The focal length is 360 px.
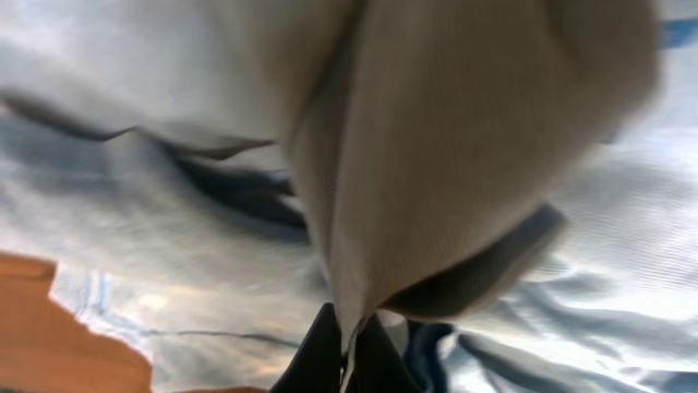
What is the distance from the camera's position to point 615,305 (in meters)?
0.103

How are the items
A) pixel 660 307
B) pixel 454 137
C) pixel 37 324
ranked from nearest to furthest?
1. pixel 454 137
2. pixel 660 307
3. pixel 37 324

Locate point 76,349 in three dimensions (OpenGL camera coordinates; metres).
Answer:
(-0.200, -0.111, -0.255)

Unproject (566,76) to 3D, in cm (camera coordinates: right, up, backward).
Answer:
(4.1, 2.3, -6.6)

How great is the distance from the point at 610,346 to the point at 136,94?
0.529 ft

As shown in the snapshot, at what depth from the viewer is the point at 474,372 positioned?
0.142 metres

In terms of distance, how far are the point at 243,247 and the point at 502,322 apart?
0.086 meters

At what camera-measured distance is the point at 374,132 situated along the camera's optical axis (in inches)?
3.11

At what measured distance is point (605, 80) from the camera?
0.221 ft

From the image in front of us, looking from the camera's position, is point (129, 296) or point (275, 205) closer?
point (275, 205)

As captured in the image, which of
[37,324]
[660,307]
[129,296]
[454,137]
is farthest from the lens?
[37,324]

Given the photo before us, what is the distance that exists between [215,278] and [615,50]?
11.4cm

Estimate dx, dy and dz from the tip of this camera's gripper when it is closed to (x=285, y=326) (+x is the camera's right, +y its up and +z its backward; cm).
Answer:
(-3.0, -2.7, -7.0)

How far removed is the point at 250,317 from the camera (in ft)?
0.539

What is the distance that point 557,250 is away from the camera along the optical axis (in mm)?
95

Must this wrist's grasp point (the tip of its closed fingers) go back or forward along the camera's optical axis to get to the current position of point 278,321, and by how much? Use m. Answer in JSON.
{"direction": "forward", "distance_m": 0.068}

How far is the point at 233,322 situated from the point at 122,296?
0.055 m

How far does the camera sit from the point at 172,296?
0.162m

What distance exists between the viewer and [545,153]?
0.075 metres

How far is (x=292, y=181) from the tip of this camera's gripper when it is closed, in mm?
41

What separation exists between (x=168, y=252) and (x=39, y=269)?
130 mm

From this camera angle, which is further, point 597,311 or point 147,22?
point 597,311

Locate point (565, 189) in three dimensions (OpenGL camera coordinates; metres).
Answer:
(0.052, 0.002, -0.086)

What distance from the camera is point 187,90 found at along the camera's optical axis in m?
0.090

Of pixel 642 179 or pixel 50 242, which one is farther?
pixel 50 242

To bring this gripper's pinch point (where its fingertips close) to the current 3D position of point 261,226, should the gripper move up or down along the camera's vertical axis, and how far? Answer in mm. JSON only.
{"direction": "up", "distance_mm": 25}

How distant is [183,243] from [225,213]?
1.5cm
